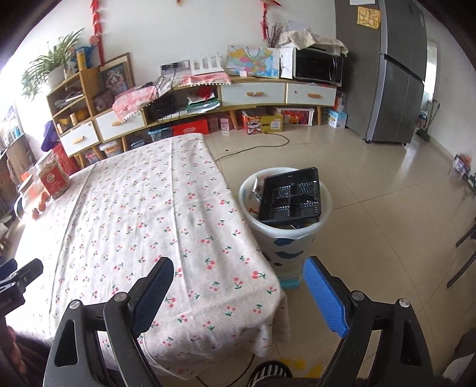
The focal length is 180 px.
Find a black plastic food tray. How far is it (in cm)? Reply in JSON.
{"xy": [291, 195], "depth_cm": 33.5}
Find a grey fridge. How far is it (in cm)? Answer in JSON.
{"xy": [375, 102], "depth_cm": 93.7}
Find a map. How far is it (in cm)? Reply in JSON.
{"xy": [256, 61], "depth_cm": 107.0}
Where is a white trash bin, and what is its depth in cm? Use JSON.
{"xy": [286, 249], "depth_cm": 34.2}
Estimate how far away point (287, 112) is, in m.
1.29
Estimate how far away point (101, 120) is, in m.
0.90
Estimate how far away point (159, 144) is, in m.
0.52
